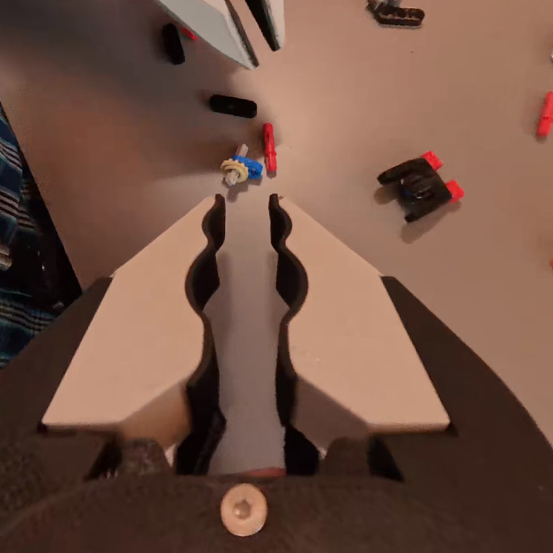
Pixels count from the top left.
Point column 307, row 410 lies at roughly 7.4 centimeters from the camera.
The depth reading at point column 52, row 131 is 17.8 centimeters.
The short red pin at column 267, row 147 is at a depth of 17.6 centimeters.
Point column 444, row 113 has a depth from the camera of 18.8 centimeters.
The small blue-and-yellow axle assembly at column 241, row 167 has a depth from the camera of 17.0 centimeters.
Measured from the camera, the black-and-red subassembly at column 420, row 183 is 16.8 centimeters away.
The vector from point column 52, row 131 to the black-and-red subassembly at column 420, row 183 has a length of 17.4 centimeters.
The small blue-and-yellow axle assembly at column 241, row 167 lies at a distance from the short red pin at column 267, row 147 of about 1.7 centimeters.
